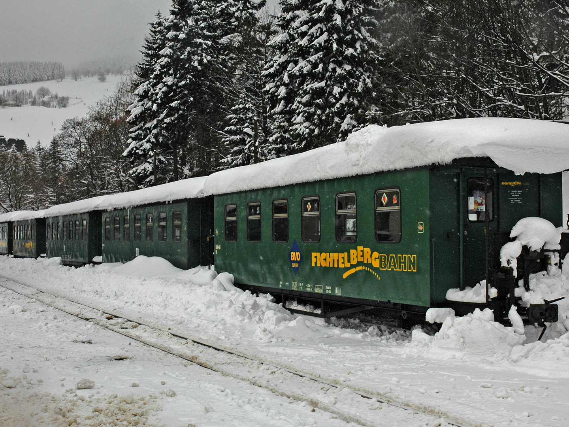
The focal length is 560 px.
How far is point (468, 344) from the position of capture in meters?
7.19

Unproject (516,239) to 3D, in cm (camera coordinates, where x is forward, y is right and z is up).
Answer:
(798, 332, -37)

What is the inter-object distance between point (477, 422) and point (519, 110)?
15.4 meters

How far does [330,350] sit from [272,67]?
19.2 metres

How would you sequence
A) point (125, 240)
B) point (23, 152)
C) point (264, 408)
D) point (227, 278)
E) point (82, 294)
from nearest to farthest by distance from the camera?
point (264, 408) < point (227, 278) < point (82, 294) < point (125, 240) < point (23, 152)

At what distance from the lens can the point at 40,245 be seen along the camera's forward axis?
1266 inches

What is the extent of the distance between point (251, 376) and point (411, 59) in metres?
17.3

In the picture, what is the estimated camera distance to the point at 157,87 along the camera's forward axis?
3316cm

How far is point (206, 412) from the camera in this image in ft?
16.7

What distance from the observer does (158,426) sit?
4.71 meters

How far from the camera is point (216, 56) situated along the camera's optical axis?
107ft

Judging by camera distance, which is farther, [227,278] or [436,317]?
[227,278]

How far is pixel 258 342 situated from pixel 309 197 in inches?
126

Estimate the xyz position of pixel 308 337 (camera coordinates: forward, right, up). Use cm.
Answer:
(893, 38, -198)

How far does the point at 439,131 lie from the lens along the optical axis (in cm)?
791

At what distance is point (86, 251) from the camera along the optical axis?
23885mm

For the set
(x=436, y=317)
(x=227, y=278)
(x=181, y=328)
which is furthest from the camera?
(x=227, y=278)

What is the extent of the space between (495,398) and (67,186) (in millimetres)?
57493

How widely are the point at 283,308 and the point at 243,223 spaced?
7.90ft

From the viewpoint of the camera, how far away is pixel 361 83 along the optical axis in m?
22.2

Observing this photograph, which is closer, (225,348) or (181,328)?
(225,348)

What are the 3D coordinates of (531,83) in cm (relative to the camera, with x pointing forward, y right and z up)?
(1762, 782, 412)

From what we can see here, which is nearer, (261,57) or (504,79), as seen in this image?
(504,79)
